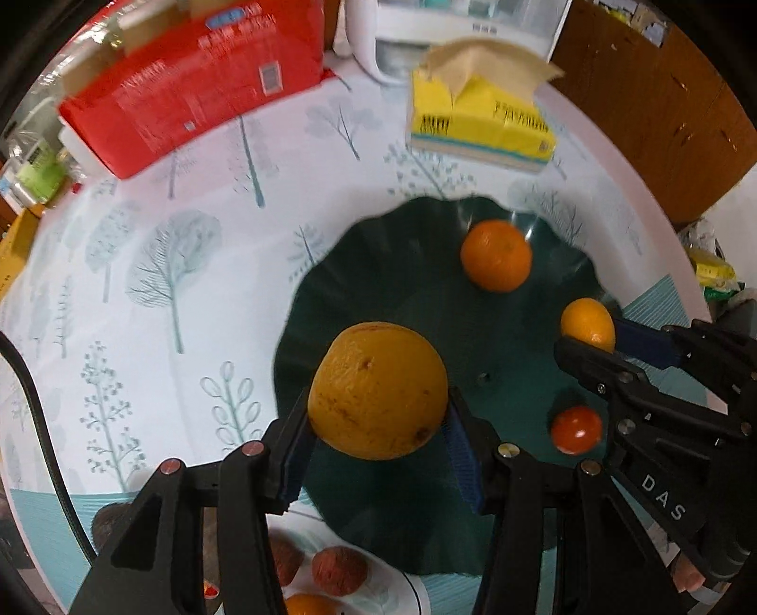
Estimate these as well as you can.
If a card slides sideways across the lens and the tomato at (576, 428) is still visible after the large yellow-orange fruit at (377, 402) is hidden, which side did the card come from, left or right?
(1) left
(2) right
(1)
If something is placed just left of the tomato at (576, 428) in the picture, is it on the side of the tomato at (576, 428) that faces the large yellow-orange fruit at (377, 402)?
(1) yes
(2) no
(1)
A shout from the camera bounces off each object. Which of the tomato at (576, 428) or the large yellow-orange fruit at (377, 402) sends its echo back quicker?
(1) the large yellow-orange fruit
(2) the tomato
(1)
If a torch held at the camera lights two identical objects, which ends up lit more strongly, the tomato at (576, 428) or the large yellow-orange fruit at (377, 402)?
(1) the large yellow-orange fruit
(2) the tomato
(1)
